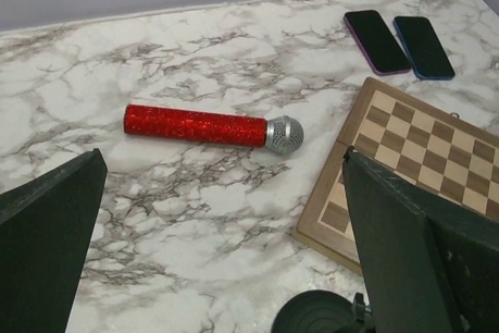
The red glittery tube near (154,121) is at a depth of 544 mm.
Measured along the approach axis, the fingertips are short of the stand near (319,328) by 26 mm.
Aligning the TCP with the red glittery tube requires a shift to the left.
The side-to-side move that centers the gripper on the stand is 87 mm right.
